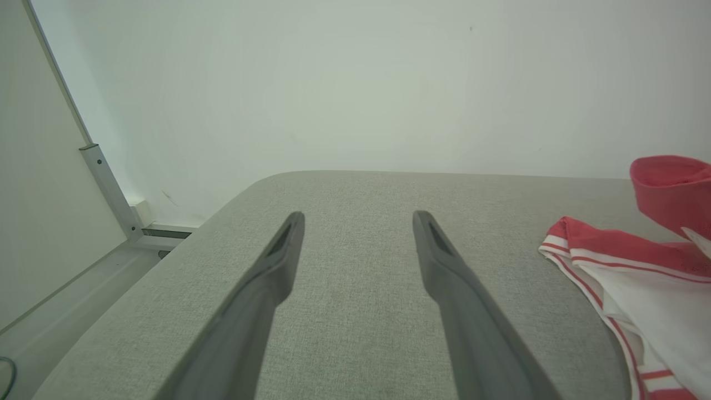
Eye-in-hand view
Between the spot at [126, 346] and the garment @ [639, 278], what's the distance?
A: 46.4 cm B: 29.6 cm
A
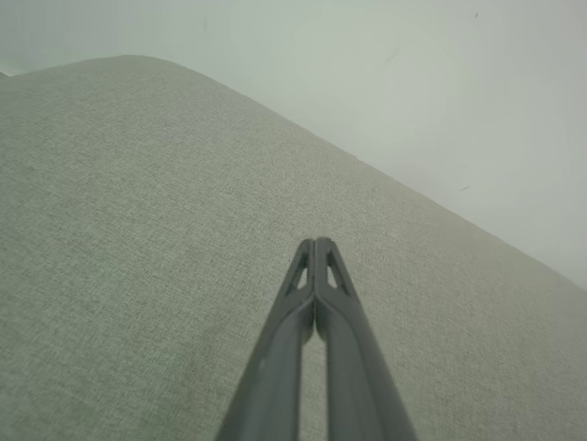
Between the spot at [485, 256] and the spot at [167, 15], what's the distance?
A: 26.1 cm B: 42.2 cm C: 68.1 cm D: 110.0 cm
C
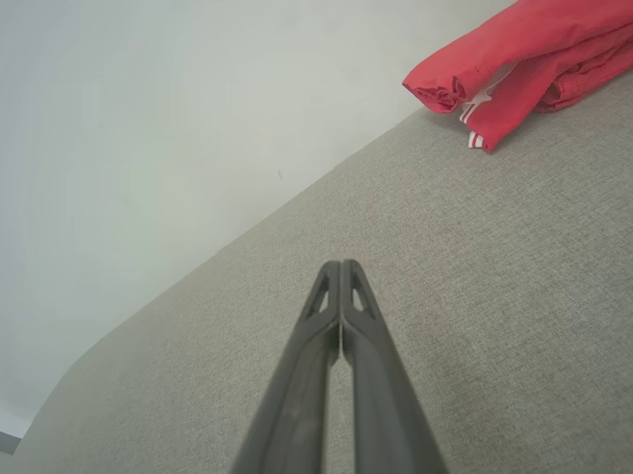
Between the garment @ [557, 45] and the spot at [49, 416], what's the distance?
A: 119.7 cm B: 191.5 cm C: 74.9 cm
C
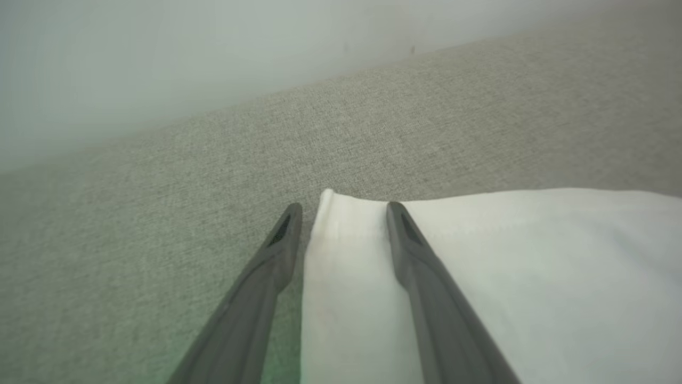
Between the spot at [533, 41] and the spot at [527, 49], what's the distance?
1.4 cm
